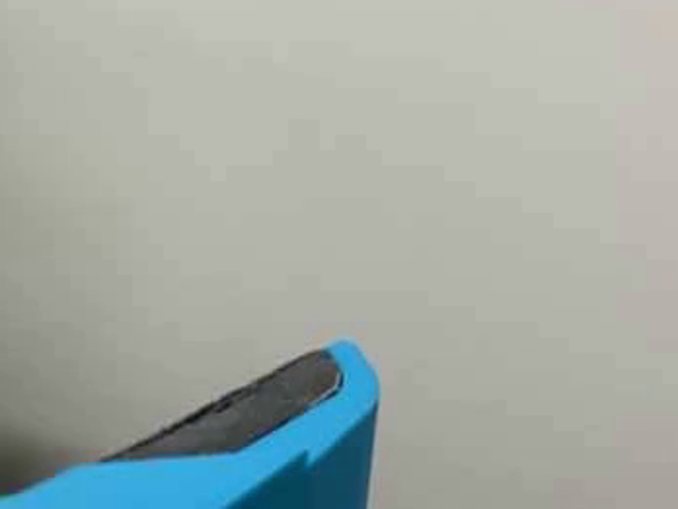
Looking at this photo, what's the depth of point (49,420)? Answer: ~95.6 cm.
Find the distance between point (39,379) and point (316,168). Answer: ~38.9 cm.
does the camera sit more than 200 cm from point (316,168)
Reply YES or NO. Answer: NO.
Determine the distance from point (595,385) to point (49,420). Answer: ~57.6 cm.
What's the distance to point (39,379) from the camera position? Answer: ~95.4 cm.
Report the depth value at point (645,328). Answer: ~87.3 cm.
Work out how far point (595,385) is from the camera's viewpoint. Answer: ~88.1 cm.
